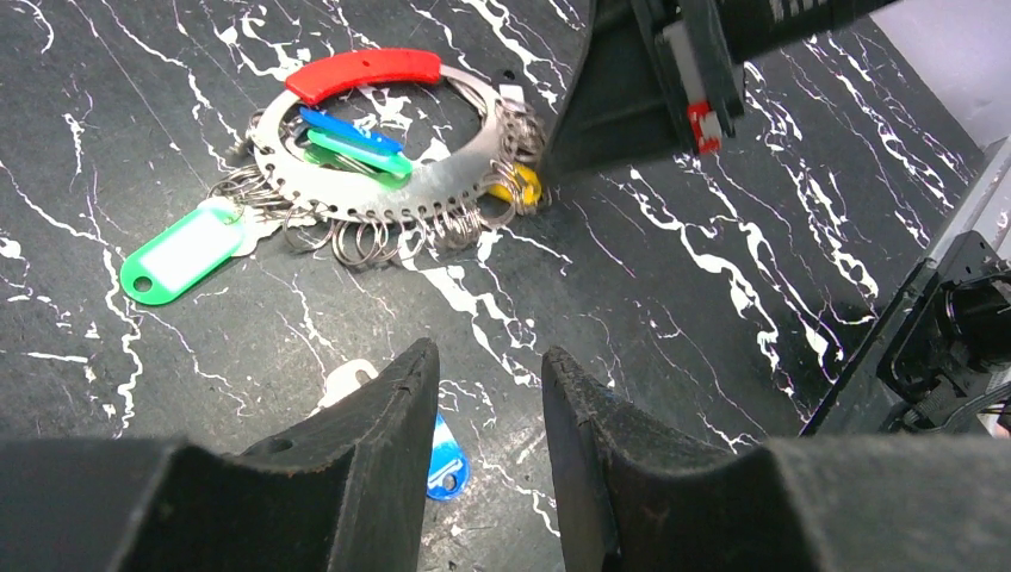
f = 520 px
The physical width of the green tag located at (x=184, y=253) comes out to 2.3 cm.
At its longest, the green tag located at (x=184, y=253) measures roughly 5.1 cm.
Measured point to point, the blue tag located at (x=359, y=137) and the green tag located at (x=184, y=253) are 8.9 cm apart.
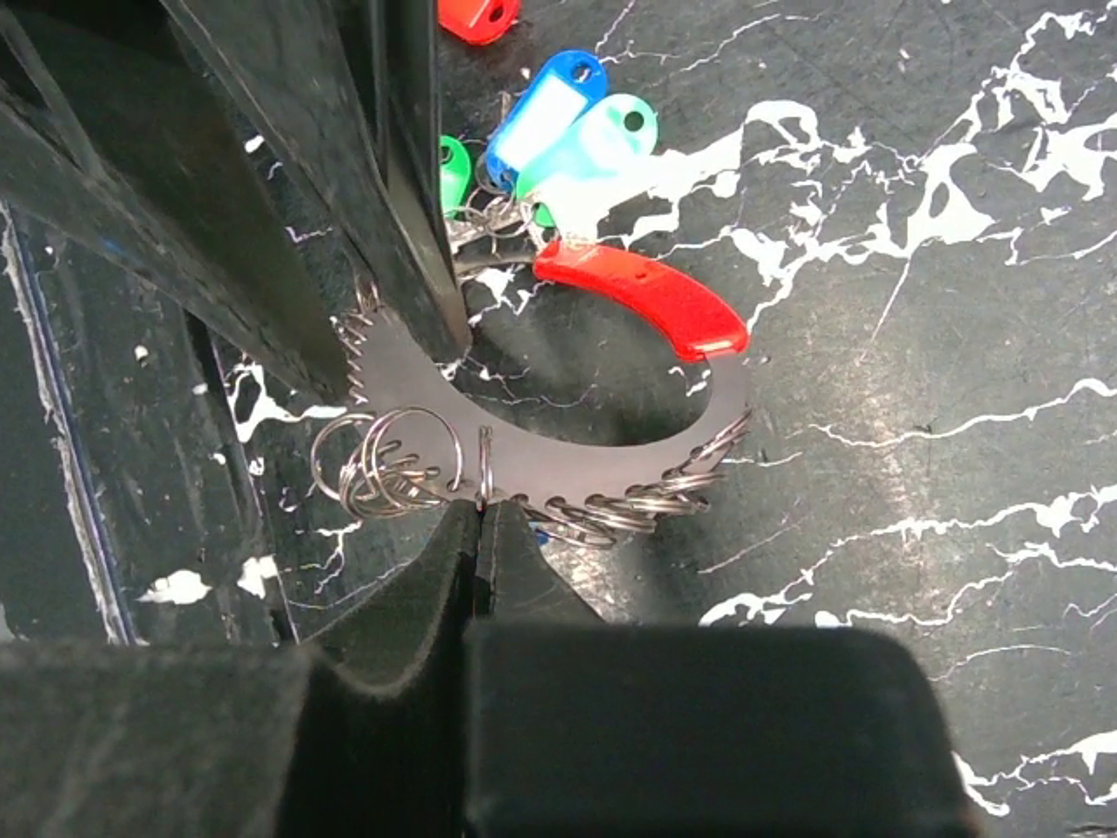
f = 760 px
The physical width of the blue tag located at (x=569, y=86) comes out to 1.6 cm.
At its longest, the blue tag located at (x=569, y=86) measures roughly 4.6 cm.
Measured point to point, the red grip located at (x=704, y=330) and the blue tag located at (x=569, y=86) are 9.4 cm apart.
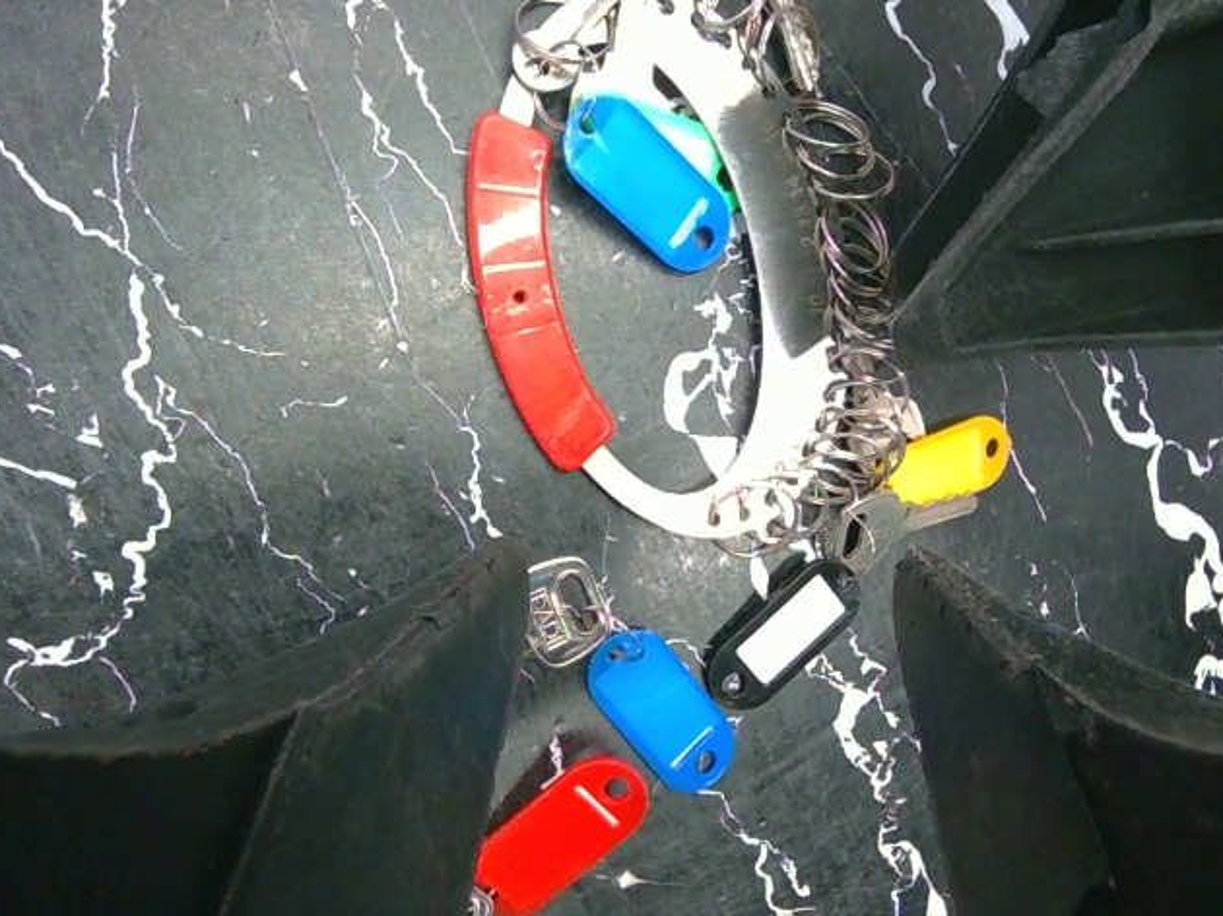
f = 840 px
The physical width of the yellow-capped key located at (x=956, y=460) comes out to 2.0 cm.
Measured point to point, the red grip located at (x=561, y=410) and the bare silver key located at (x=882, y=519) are 9.4 cm apart.
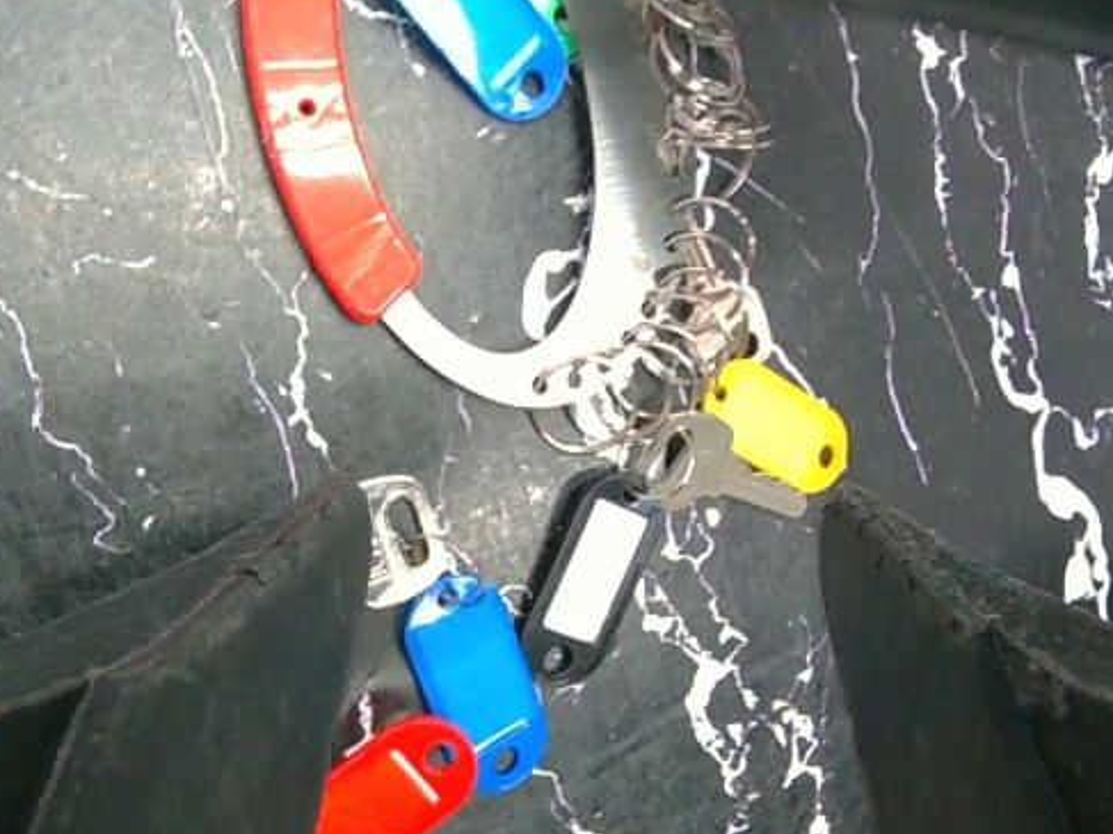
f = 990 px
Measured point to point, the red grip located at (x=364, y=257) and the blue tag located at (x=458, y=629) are 7.7 cm apart.
